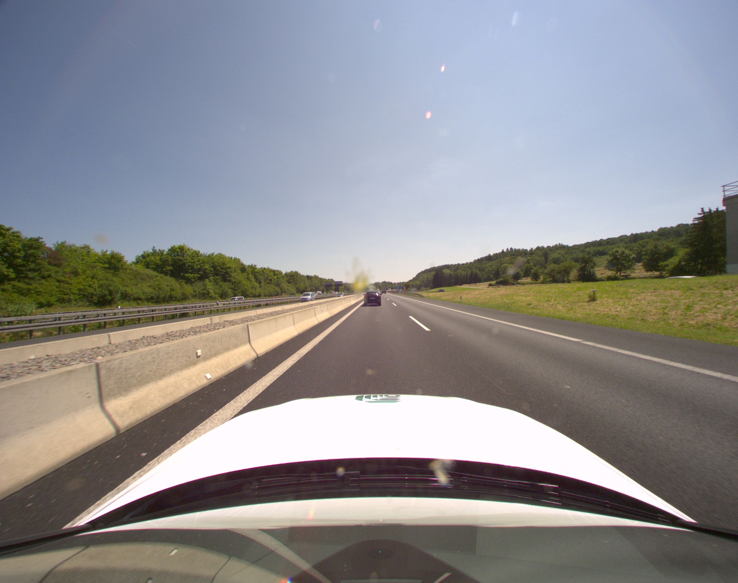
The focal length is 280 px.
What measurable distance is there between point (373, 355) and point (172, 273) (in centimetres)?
7444

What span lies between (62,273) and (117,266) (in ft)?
28.7

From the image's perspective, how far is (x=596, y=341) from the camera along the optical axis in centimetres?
784

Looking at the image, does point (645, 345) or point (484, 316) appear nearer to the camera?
point (645, 345)

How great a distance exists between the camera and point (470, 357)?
6047 mm

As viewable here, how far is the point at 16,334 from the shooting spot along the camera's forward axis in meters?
15.6

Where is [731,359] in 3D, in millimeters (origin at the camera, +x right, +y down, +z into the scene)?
(7258, 1401, 5612)

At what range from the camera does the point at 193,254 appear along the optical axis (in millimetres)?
67264

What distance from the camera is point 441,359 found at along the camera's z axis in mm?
6081

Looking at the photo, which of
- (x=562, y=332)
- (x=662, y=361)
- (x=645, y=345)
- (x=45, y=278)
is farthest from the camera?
(x=45, y=278)

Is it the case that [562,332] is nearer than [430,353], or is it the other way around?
[430,353]

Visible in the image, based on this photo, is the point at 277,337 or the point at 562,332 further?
the point at 562,332

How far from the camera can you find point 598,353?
6283 millimetres

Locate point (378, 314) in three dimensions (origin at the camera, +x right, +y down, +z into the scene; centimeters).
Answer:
(28, 158, 1815)

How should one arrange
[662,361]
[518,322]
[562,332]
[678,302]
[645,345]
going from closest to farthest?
[662,361]
[645,345]
[562,332]
[518,322]
[678,302]

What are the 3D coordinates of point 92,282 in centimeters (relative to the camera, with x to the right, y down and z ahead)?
(-4403, -116, 4315)

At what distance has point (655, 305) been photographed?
13.8 m

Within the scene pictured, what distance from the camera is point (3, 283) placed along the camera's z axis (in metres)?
35.0

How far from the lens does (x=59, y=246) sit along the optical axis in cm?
4262

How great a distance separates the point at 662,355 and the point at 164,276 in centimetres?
7732

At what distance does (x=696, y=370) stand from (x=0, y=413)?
9178 mm

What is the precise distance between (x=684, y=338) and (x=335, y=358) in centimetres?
994

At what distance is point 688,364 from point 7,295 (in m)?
59.6
